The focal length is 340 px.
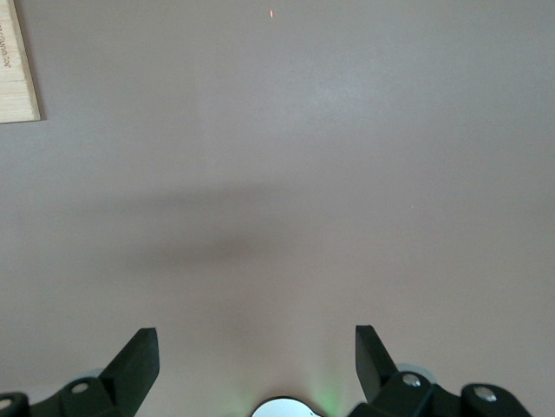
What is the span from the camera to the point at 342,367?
2.267 feet

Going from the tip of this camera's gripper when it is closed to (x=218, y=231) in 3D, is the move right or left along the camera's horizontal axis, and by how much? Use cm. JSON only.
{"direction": "left", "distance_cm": 10.3}

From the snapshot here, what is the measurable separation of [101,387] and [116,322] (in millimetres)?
652

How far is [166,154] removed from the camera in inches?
23.67

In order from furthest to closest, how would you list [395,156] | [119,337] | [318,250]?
[119,337] → [318,250] → [395,156]

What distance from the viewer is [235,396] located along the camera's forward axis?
0.708 metres

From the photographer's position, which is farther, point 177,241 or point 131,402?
point 177,241

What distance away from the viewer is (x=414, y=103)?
1.902 feet

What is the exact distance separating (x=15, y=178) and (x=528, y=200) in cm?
94.8

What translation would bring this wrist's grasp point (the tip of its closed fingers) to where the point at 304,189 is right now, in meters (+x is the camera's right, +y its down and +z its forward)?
(0.057, -0.096, 0.450)

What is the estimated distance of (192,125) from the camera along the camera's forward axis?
0.591 meters

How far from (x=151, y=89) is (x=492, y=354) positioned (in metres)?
0.836

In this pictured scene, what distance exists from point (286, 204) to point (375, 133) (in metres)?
0.203

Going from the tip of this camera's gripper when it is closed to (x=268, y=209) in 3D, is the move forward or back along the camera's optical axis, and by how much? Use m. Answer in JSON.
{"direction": "forward", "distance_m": 0.458}

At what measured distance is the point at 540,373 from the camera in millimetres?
690

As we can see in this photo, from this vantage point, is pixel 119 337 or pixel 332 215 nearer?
pixel 332 215

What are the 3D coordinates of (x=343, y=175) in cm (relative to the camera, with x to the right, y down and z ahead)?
(11.6, -6.3, 60.7)

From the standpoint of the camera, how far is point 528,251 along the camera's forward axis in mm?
635

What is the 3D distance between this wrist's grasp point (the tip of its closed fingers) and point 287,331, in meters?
0.543

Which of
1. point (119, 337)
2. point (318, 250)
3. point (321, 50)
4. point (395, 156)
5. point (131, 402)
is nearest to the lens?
point (131, 402)

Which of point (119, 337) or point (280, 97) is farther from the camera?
point (119, 337)

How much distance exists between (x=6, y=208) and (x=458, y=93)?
2.777 feet

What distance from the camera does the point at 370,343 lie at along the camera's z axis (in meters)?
0.129

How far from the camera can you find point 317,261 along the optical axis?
2.107 ft

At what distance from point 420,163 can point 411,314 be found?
0.297 m

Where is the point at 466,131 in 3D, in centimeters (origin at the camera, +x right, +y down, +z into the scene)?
(33.1, -13.8, 58.9)

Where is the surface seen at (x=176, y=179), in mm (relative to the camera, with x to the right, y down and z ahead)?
(-188, -55, 611)
